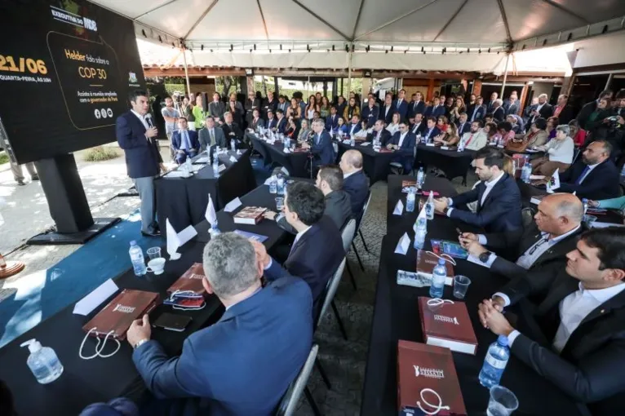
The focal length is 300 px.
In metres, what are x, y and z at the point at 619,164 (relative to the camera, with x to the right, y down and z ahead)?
(5.43, -0.77, 5.26)

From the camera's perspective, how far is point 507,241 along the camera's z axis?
239cm

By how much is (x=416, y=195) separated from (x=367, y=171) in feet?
9.86

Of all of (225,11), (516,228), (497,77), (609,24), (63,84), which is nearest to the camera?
(516,228)

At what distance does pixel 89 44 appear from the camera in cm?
430

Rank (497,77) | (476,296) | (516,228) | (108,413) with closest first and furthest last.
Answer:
(108,413) < (476,296) < (516,228) < (497,77)

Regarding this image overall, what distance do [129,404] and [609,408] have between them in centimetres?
180

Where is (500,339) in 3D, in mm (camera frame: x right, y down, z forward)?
(795, 557, 1259)

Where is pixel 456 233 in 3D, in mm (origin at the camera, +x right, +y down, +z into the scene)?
(1196, 214, 2473)

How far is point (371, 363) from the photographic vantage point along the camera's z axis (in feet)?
4.22

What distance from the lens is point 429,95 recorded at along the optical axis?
12.6 metres

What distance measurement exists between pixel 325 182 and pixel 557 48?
389 inches

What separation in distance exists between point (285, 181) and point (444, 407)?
9.54 feet

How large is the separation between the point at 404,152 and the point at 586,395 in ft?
17.3

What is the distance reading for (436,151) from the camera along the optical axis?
6000mm

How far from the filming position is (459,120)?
7762mm

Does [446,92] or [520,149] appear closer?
[520,149]

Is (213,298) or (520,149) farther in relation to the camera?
(520,149)

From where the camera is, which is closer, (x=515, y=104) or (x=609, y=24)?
(x=609, y=24)

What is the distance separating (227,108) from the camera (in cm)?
946

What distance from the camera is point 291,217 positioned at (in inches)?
78.0

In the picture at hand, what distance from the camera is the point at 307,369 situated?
1.33 m

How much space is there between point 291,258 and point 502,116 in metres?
9.31
